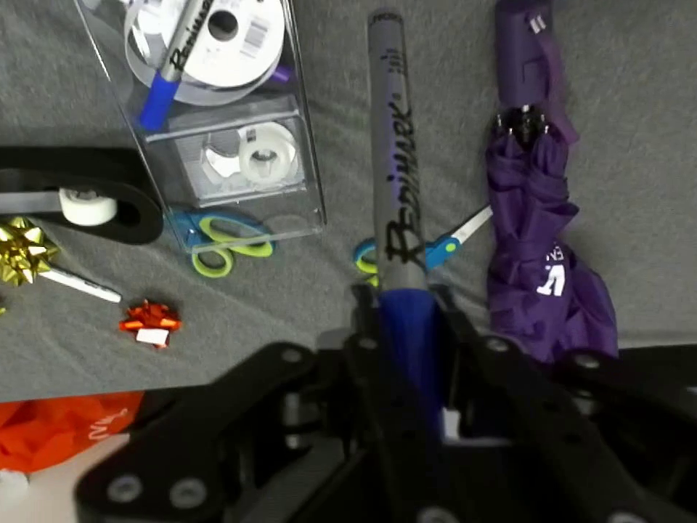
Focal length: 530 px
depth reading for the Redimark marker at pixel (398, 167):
7 inches
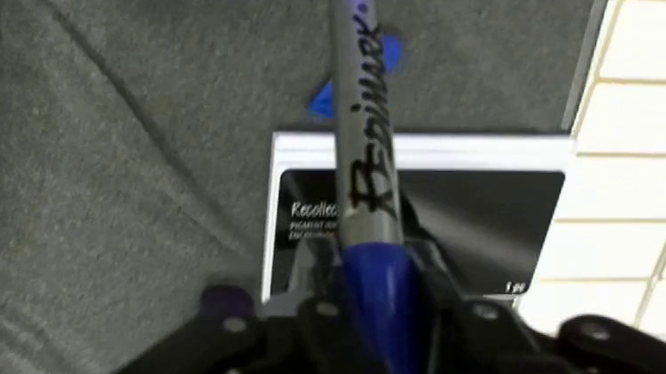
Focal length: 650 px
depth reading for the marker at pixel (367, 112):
7 inches
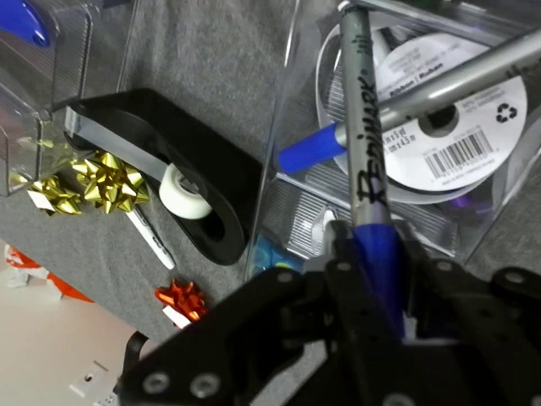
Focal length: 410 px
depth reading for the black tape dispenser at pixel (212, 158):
12 inches
